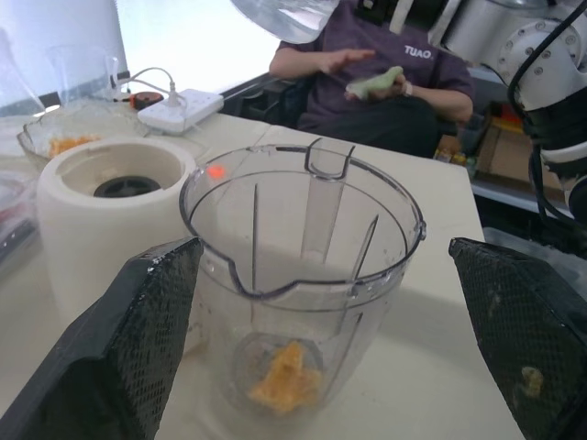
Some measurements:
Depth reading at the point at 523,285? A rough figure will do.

3 in.

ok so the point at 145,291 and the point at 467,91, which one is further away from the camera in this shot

The point at 467,91.

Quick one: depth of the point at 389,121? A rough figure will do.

36 in.

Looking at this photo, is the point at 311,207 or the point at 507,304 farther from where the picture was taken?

The point at 311,207.

